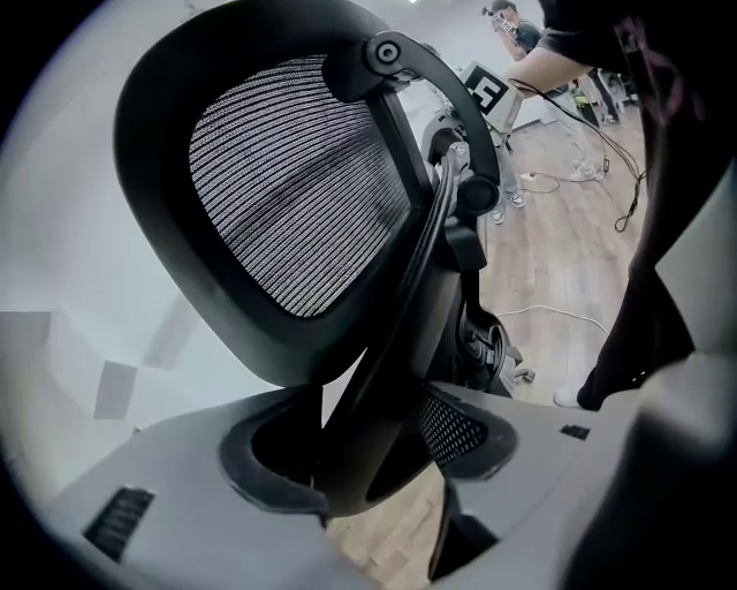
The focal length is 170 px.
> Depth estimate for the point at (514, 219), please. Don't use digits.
one thousand two hundred thirty-four millimetres
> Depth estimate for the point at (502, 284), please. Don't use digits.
one thousand forty-eight millimetres
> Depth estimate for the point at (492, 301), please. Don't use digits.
one thousand forty-two millimetres
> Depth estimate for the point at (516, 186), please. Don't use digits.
one thousand two hundred eight millimetres
